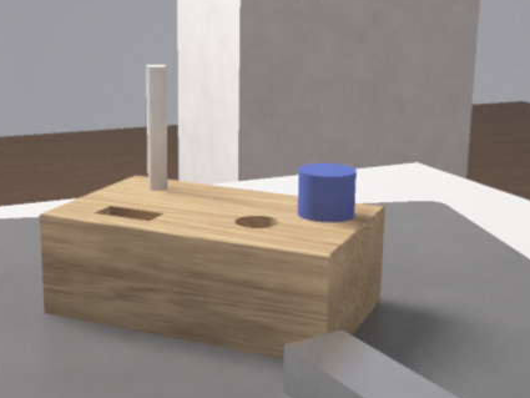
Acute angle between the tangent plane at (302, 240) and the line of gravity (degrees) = 90°
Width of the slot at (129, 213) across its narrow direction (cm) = 1.1 centimeters
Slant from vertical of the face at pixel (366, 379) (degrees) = 90°
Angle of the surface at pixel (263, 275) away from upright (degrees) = 0°
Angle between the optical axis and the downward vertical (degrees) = 75°
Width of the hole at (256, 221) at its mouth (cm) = 1.6 centimeters
